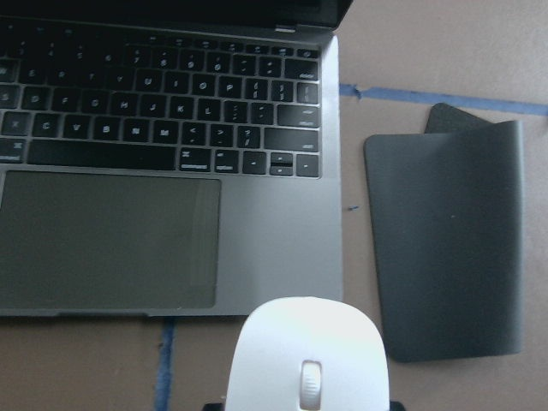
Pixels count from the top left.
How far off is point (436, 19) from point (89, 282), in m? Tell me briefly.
As the crow flies, point (89, 282) to point (436, 19) is 0.342 m.

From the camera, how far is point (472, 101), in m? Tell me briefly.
The image puts point (472, 101) at a depth of 0.329 m.

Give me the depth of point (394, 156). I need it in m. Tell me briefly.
Point (394, 156) lies at roughly 0.306 m from the camera.

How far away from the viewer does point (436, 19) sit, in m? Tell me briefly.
The camera is separated from point (436, 19) by 0.341 m.

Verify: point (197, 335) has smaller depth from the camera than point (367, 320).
No.

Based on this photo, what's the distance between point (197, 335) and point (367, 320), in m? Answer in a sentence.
Point (367, 320) lies at a distance from point (197, 335) of about 0.143 m.

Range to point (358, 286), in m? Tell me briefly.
The range from the camera to point (358, 286) is 0.282 m.

